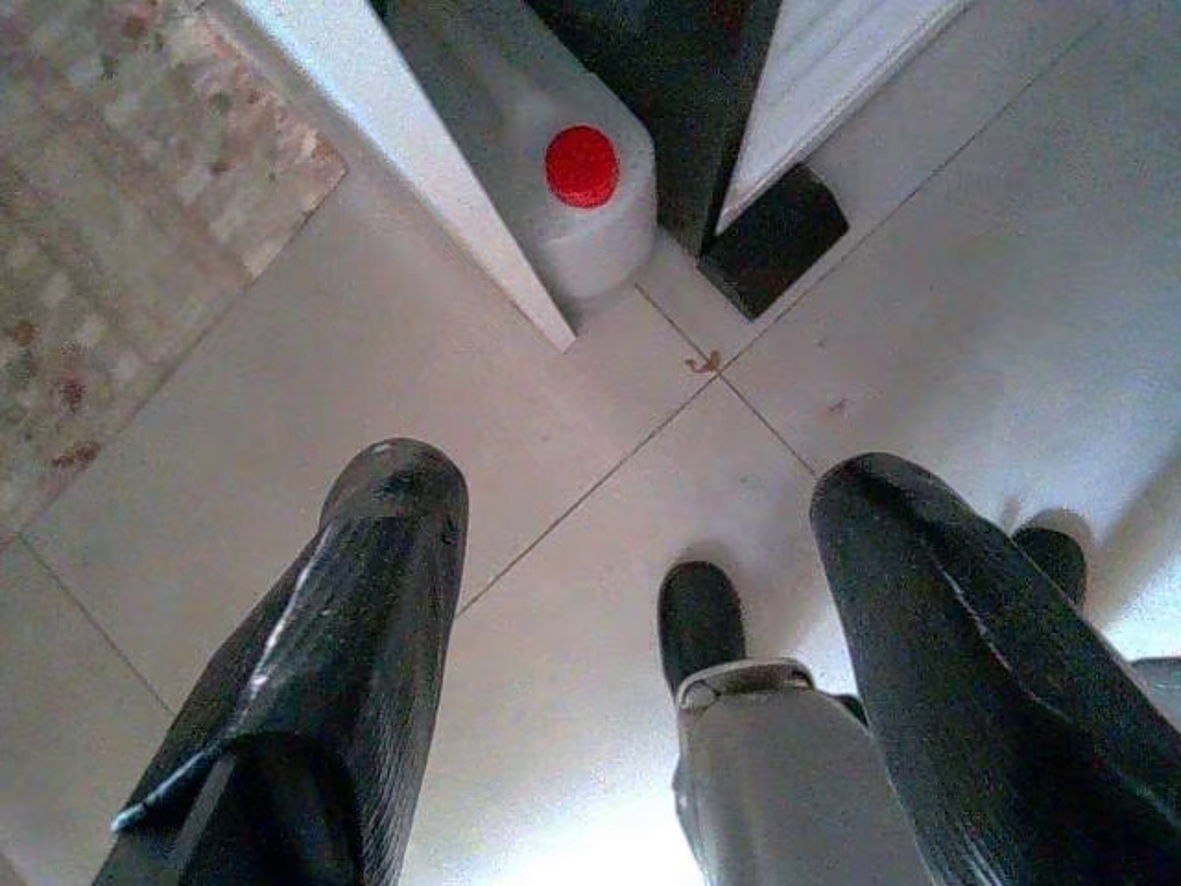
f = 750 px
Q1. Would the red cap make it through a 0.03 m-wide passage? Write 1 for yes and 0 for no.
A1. 0

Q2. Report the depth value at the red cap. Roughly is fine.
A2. 0.45 m.

